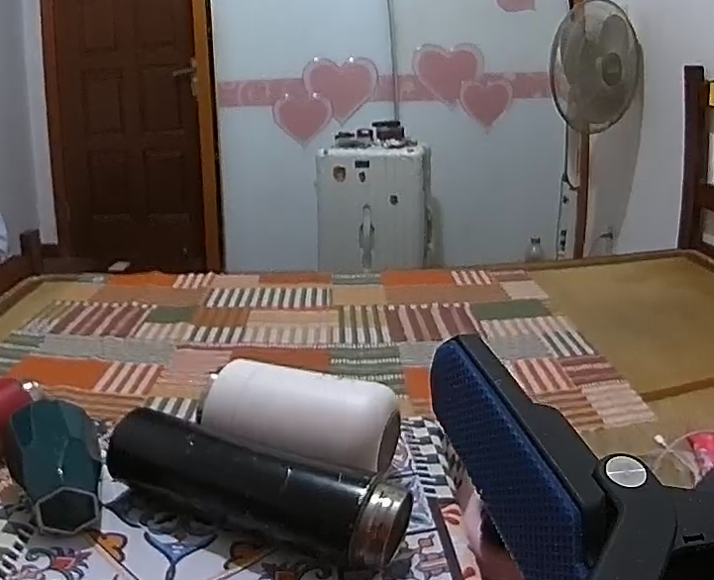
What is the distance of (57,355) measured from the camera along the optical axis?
3.465ft

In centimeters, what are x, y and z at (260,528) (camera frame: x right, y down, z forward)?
(-5.0, 14.9, 36.0)

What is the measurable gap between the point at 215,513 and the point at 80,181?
9.348ft

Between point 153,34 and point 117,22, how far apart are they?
0.196m

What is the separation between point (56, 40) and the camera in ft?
8.467

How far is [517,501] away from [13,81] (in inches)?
119.92

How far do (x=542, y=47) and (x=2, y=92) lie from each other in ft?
7.859

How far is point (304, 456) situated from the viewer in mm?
383

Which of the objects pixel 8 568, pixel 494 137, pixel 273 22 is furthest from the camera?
pixel 494 137

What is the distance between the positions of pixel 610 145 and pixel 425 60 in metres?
0.785

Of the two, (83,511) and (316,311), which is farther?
(316,311)

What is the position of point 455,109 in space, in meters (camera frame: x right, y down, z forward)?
(0.399, -0.669, 2.284)

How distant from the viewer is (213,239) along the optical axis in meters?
2.358

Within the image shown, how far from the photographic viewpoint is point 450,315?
130.2 cm

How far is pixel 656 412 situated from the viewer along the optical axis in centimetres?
87.4

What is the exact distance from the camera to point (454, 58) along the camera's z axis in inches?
87.51

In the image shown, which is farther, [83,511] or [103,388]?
[103,388]

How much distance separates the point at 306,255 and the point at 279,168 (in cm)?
35.8

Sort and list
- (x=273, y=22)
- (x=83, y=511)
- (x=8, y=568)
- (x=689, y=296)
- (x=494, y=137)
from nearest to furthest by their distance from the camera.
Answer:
1. (x=8, y=568)
2. (x=83, y=511)
3. (x=689, y=296)
4. (x=273, y=22)
5. (x=494, y=137)

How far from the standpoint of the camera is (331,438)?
1.330ft

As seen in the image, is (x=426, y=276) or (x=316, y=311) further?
(x=426, y=276)

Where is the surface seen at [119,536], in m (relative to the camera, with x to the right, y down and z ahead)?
(-0.146, 0.174, 0.371)

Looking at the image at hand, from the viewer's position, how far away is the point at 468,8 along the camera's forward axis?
2.166 meters
